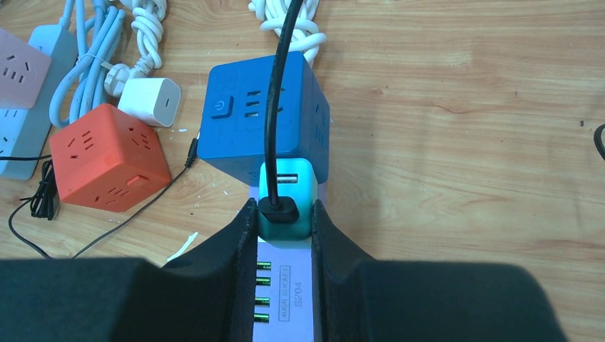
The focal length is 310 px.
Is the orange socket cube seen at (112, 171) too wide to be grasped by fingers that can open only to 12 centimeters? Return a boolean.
False

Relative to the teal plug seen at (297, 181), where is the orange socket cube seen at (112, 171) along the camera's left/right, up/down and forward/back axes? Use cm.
13.4 centimeters left, then 0.4 centimeters up, then 7.7 centimeters forward.

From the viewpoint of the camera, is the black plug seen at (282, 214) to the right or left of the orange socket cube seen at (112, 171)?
Right.

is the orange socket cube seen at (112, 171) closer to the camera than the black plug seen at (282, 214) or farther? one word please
Farther.

